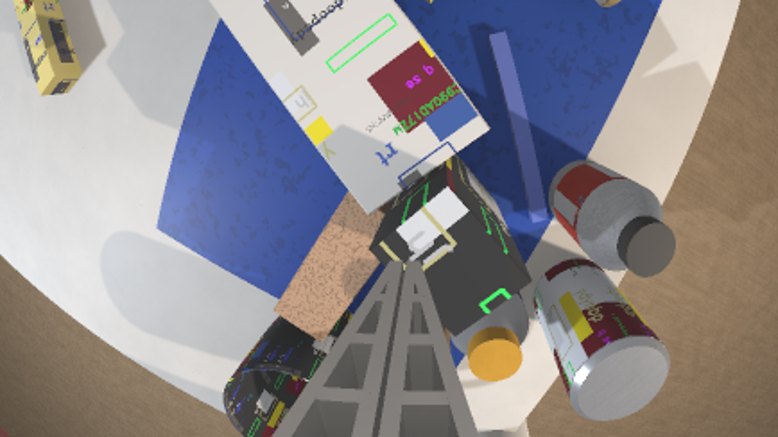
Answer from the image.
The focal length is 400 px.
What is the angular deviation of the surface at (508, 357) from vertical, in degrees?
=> 90°
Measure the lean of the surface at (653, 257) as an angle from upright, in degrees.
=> 90°
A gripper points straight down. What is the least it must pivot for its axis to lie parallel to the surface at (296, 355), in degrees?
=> 1°
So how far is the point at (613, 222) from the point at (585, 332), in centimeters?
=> 6.9 cm
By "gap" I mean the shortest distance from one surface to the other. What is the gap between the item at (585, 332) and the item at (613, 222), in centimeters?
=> 2.3 cm
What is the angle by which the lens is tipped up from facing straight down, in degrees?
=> 19°
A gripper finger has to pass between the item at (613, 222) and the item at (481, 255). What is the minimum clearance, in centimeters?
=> 4.3 cm
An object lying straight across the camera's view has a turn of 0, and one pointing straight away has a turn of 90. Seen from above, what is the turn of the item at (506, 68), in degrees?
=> 74°
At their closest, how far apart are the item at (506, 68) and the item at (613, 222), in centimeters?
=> 0.5 cm
